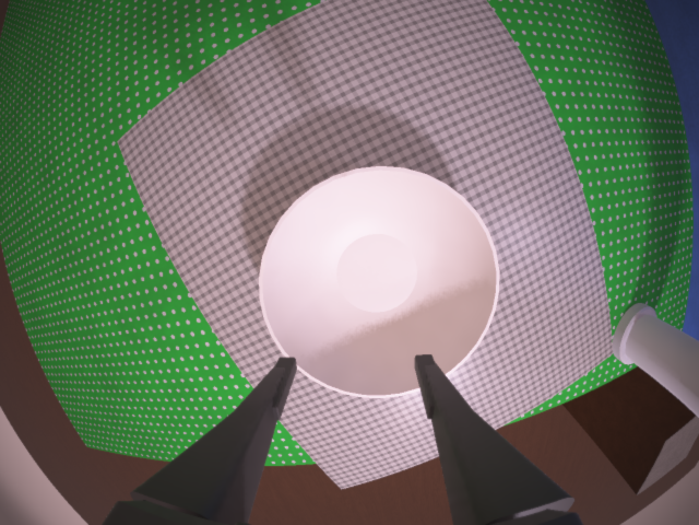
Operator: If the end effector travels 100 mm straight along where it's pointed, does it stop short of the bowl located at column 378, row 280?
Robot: yes
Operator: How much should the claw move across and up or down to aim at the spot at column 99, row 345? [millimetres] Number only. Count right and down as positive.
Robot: (-365, 116)
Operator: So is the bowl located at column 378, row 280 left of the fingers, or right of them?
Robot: right
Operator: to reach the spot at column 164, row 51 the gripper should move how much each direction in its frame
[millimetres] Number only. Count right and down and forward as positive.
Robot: (-219, -248, 170)
